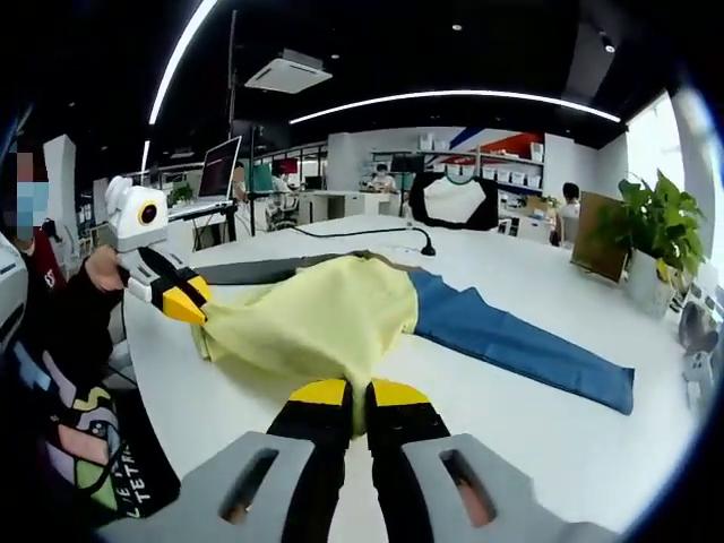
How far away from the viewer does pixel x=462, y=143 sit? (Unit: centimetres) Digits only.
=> 445.2
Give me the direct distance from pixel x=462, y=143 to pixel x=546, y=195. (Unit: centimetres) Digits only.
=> 219.7
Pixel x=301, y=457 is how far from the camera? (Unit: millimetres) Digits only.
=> 48
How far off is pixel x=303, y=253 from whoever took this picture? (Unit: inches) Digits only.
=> 21.9
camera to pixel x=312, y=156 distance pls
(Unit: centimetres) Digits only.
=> 636.5
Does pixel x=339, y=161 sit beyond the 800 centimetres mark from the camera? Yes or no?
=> no
